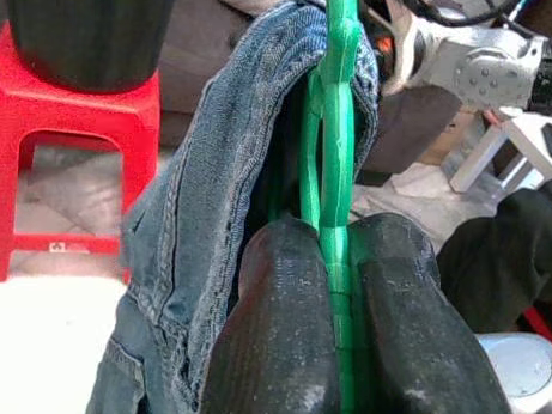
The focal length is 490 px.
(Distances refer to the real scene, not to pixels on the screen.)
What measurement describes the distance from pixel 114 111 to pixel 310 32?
72.8 cm

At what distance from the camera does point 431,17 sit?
0.326m

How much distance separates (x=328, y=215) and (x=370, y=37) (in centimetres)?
29.6

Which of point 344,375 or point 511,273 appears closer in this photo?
point 344,375

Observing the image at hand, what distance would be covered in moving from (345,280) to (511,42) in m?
0.341

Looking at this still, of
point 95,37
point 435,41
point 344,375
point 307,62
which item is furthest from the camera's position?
point 95,37

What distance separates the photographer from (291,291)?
0.067 m

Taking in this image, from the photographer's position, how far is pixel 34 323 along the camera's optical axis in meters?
0.893

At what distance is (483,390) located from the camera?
0.186ft

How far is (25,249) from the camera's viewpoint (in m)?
0.895

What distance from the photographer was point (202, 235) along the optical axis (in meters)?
0.159

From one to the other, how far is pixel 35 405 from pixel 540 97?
33.42 inches

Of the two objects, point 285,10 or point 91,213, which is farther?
point 91,213

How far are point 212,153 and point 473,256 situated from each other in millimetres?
733

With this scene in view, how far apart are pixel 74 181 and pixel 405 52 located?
3.287 feet

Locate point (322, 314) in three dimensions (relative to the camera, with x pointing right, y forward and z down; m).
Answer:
(0.006, 0.064, 0.014)

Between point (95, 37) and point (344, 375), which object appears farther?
point (95, 37)

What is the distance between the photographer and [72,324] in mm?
916

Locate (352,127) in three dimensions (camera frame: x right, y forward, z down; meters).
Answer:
(0.014, 0.086, -0.014)

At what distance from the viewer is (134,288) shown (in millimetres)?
223

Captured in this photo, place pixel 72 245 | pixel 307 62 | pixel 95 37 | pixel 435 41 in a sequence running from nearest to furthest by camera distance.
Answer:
1. pixel 307 62
2. pixel 435 41
3. pixel 95 37
4. pixel 72 245

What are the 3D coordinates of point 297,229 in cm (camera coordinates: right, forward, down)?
(0.4, 8.7, 0.4)

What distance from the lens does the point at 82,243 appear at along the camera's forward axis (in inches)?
36.54
